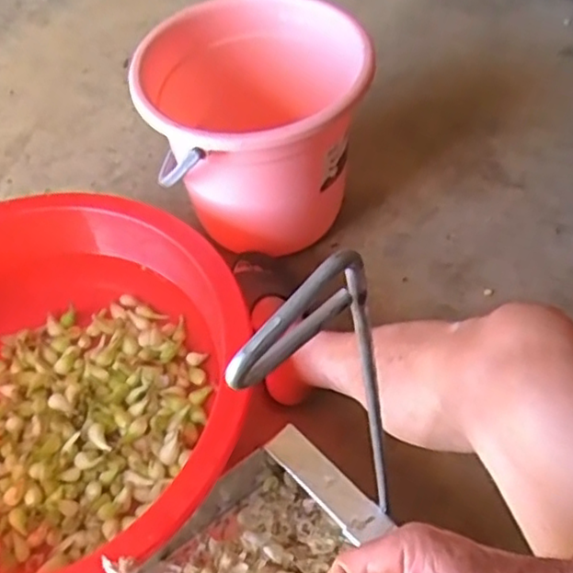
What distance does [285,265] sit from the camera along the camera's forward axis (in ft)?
3.29

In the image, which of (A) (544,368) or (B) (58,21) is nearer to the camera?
(A) (544,368)

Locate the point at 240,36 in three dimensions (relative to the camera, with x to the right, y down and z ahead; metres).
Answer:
(-0.071, -0.384, 1.003)

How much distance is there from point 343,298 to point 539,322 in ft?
0.73

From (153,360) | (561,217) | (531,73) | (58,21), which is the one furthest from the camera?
(58,21)

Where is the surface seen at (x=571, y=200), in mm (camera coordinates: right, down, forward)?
(475, -144, 1094)

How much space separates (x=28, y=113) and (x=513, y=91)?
95.4 cm

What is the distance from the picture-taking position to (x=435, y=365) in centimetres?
55.0

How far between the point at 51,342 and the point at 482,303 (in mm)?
626

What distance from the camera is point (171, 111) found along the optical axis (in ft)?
3.63

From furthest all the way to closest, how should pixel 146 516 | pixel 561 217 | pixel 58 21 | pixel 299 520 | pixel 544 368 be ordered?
pixel 58 21
pixel 561 217
pixel 299 520
pixel 146 516
pixel 544 368

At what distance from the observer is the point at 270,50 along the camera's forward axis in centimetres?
102.6

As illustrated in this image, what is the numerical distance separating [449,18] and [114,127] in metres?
0.77

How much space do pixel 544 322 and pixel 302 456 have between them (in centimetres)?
34.2

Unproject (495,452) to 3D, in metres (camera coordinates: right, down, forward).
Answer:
(0.150, 0.120, 0.468)

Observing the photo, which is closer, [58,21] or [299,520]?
[299,520]

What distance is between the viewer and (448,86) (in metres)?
1.25

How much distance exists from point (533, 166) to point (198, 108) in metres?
0.58

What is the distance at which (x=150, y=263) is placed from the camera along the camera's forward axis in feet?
3.08

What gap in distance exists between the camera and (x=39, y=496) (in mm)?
766

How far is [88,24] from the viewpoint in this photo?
1538mm

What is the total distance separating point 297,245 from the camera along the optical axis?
101.2 centimetres

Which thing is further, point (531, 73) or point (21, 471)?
point (531, 73)
